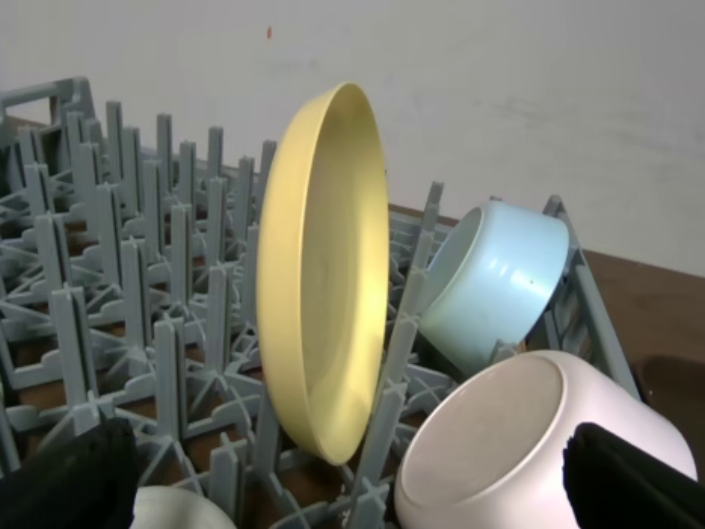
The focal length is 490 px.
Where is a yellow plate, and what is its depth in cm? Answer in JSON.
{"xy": [325, 247], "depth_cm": 27.2}
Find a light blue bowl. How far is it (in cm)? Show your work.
Pixel: (495, 266)
Opposite edges: (442, 353), (536, 212)
Size in the image = √((536 − 442)² + (353 − 212)²) = 169 px
Physical size ≈ 10.4 cm
Distance = focal length × physical size / size in the image = 490 × 10.4 / 169 = 30.2 cm
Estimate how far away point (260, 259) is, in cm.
17.5
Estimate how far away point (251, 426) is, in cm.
27.2
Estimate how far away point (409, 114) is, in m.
0.565
